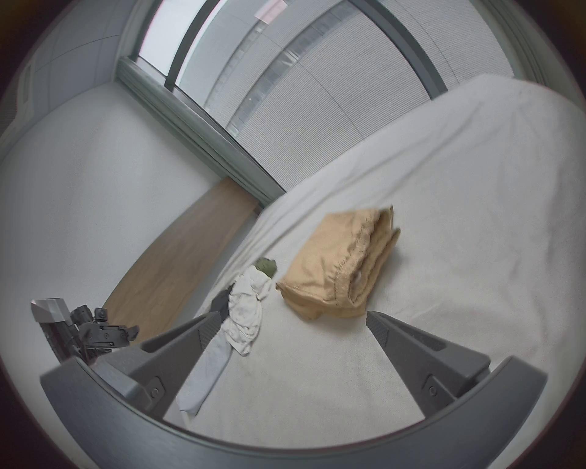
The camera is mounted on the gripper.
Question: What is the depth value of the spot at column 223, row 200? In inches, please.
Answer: Roughly 48.0 in from the viewpoint.

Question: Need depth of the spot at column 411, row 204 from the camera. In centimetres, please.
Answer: Approximately 27.0 cm.

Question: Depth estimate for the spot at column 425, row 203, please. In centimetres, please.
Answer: 24.4 cm.

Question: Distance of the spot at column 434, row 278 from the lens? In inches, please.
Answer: About 6.4 in.

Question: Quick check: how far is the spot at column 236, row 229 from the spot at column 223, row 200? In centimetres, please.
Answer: It's about 27.2 cm.

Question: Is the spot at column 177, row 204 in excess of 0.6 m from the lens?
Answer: Yes

